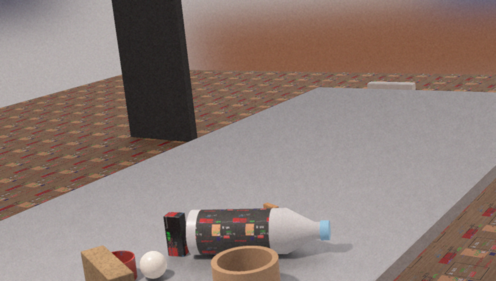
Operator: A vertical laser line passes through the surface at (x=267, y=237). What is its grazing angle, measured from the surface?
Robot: 7 deg.
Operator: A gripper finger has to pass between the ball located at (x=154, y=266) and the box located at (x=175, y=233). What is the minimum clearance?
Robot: 0.054 m.
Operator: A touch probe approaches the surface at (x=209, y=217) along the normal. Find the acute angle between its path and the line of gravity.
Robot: 28 deg.
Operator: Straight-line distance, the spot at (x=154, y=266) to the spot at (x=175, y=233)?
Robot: 0.091 m.
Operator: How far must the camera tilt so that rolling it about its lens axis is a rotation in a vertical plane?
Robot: 15 deg.
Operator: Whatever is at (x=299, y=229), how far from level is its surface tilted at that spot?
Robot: 67 deg.
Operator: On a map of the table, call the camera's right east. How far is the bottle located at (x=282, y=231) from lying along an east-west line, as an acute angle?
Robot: 12 deg.
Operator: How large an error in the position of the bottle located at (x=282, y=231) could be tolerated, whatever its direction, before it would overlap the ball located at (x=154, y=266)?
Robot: 0.045 m.
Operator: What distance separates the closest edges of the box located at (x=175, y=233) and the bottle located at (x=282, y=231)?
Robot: 0.010 m.
